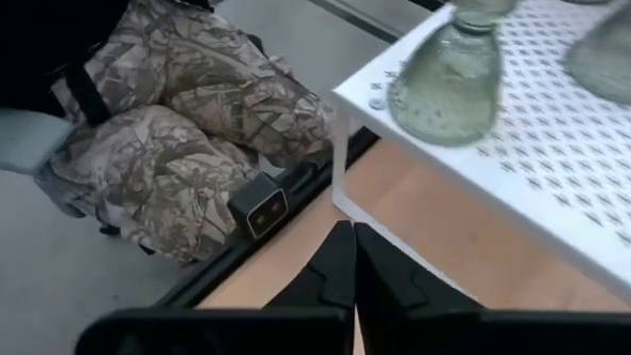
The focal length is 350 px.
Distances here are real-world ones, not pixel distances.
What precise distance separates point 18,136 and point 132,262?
779 mm

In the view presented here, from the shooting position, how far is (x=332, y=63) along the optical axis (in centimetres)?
173.3

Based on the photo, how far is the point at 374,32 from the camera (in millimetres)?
1867

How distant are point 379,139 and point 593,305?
25.5cm

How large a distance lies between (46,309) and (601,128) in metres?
1.454

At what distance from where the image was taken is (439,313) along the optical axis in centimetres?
5.5

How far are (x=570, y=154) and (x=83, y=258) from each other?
4.620 feet

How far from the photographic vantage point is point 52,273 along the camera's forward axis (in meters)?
1.180

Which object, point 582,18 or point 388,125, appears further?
point 582,18

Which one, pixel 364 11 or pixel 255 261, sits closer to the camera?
pixel 255 261

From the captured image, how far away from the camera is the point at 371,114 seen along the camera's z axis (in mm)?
217

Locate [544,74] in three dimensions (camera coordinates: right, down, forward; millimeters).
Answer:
(158, -71, 234)

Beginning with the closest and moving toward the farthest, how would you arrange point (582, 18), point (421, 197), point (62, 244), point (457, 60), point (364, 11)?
point (457, 60)
point (582, 18)
point (421, 197)
point (62, 244)
point (364, 11)

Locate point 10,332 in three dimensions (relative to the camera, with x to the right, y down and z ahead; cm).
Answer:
(-95.0, 48.2, 109.0)

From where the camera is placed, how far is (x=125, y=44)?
0.509m

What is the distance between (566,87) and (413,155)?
4.73 inches

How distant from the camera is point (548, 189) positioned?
18.4cm

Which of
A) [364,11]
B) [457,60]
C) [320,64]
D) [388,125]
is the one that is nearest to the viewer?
[457,60]

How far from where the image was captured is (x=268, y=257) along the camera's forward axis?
33.0cm

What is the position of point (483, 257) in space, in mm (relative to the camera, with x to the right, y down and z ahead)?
(159, 75, 322)

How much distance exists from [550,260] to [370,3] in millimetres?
2024

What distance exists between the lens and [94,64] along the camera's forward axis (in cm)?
48.8

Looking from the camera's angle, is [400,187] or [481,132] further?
[400,187]
